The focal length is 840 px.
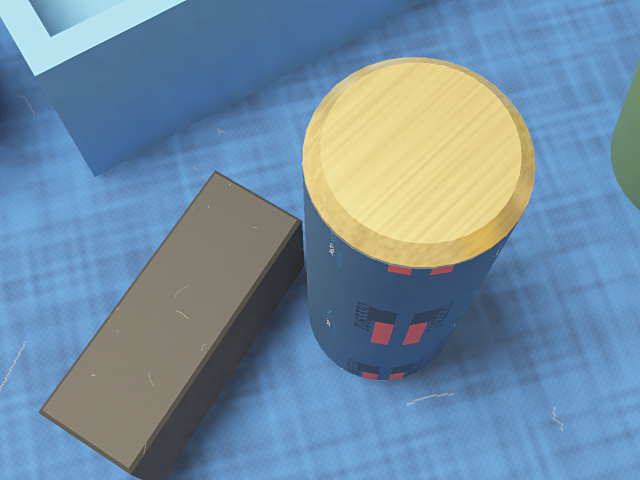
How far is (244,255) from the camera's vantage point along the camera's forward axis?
271mm

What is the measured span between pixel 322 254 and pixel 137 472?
0.320 feet

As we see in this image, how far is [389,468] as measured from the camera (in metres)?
0.294

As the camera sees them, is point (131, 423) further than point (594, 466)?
No

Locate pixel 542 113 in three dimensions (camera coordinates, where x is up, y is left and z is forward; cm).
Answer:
(5.1, -9.1, 34.4)

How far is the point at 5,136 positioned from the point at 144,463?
0.156 metres

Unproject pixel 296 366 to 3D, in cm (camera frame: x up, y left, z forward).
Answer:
(-4.6, 0.9, 30.7)

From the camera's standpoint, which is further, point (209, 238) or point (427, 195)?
point (209, 238)

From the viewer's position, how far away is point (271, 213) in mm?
276

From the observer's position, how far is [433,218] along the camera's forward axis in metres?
0.183

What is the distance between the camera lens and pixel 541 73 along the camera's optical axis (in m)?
0.350

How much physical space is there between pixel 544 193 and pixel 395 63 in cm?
15.3

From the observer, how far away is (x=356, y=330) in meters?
0.245

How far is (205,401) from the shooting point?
0.288 m

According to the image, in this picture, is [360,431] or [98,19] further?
[360,431]

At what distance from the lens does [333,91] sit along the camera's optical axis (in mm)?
197

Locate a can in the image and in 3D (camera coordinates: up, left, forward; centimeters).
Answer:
(407, 208), at (0.7, -1.9, 18.4)

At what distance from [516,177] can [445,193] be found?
0.016m
